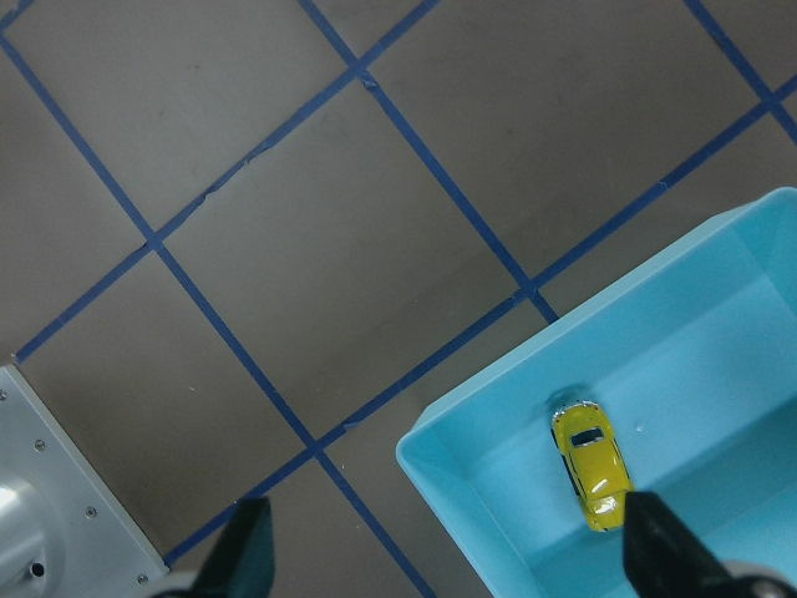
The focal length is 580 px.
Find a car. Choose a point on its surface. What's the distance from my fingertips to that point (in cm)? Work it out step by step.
Where the fingertips would meet: at (445, 511), depth ≈ 16.0 cm
Car: at (582, 430), depth ≈ 46.5 cm
Forward = object depth − fingertip depth = 46.5 − 16.0 = 30.5 cm
Right of the fingertips ≈ 13.1 cm
Down from the fingertips ≈ 4.9 cm
Straight-line distance = √(forward² + right² + down²) = √(30.5² + 13.1² + 4.9²) = 33.6 cm
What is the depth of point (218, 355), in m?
0.53
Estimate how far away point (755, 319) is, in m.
0.47
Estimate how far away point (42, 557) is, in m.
0.52
